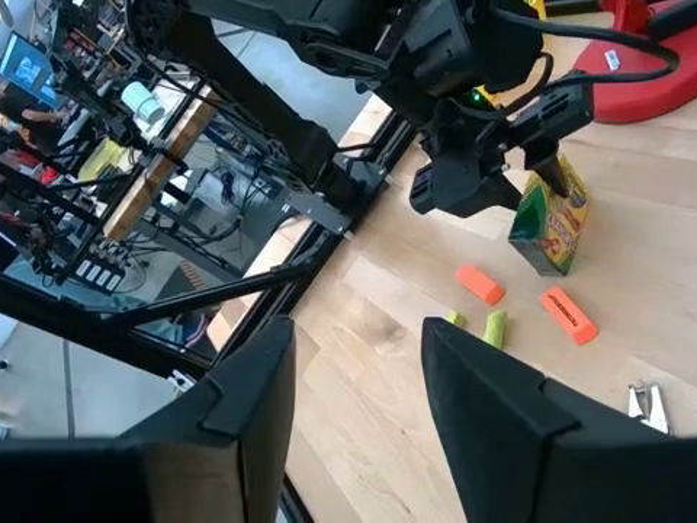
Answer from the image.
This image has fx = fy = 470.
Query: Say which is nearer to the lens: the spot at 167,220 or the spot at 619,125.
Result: the spot at 619,125
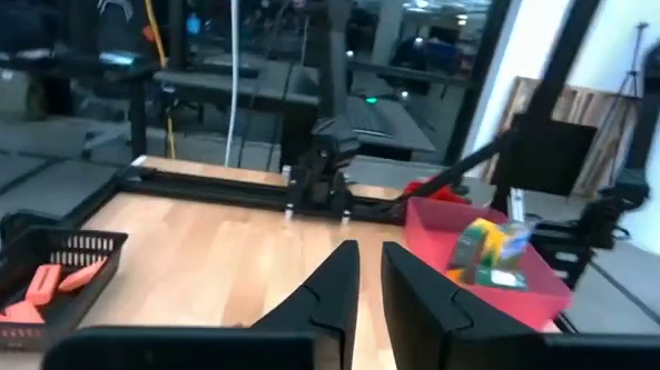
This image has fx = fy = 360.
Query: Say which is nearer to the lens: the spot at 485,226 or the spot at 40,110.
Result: the spot at 485,226
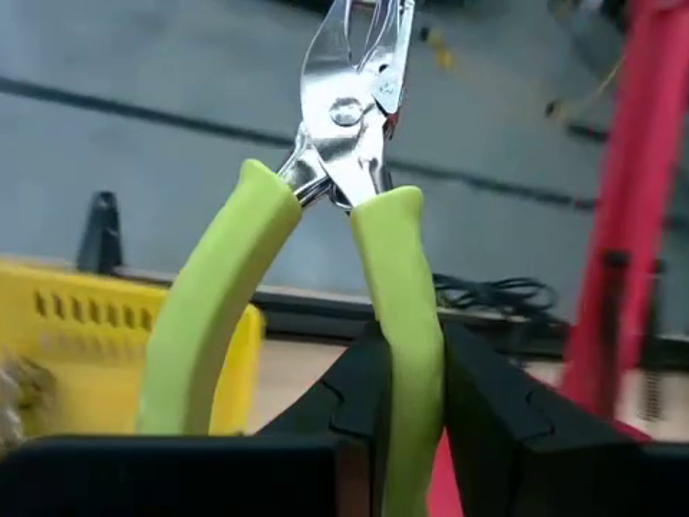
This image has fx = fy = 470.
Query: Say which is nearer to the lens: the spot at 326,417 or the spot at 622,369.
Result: the spot at 326,417
